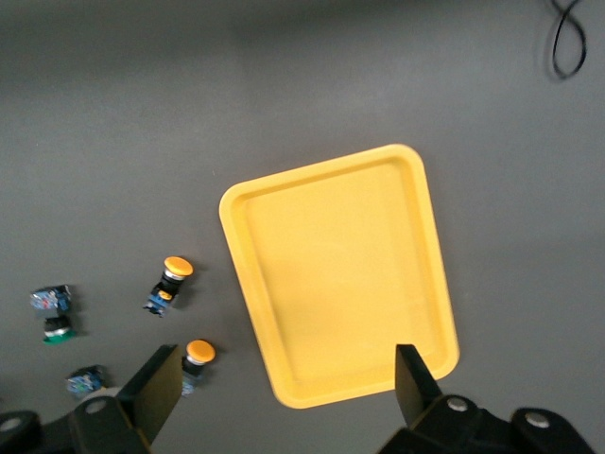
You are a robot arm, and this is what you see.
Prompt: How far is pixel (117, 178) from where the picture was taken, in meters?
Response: 0.497 m

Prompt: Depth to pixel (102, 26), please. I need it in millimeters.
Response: 458 mm

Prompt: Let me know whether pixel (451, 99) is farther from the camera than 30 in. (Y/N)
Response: N

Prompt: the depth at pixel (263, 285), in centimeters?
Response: 51.7 cm

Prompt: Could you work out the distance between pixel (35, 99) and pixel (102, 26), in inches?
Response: 5.2 in

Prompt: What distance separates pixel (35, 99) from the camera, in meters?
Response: 0.478 m

